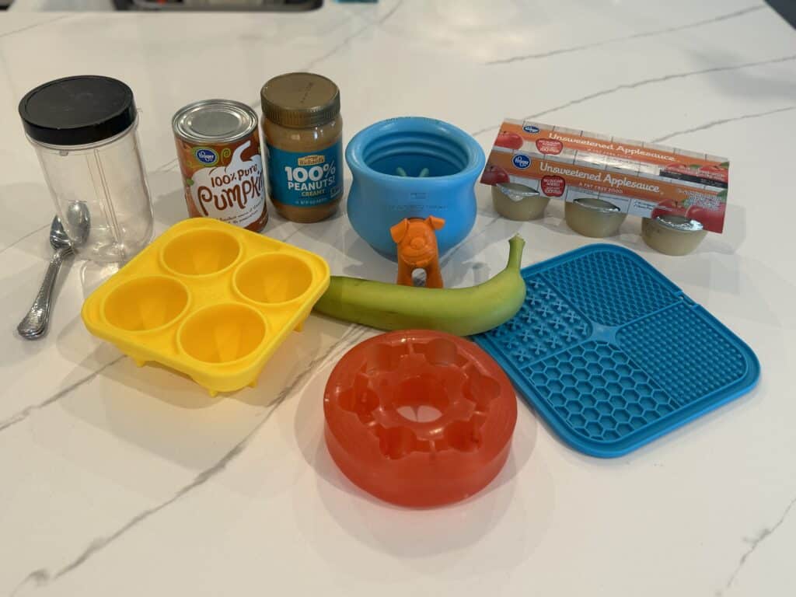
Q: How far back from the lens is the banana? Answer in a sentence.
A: It's 84 cm away.
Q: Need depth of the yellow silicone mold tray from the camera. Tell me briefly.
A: 82 cm from the camera.
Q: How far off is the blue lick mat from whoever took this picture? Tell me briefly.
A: About 85 cm from the camera.
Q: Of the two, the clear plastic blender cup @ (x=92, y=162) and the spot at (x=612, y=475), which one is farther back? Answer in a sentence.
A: It's the clear plastic blender cup @ (x=92, y=162).
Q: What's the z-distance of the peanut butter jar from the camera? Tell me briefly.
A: Approximately 90 cm.
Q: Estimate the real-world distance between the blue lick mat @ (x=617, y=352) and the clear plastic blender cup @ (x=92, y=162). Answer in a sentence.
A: It's about 46 cm.
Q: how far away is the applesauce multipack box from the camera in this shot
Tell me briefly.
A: 93 cm or so.
